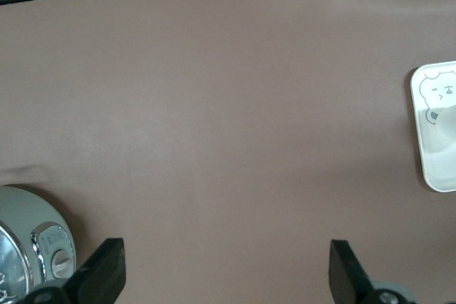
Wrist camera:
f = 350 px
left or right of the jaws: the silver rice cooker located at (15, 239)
left
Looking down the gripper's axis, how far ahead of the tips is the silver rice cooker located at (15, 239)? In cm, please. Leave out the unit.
29.1
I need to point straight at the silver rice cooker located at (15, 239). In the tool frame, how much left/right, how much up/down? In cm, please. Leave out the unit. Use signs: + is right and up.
[-30.4, -11.6]
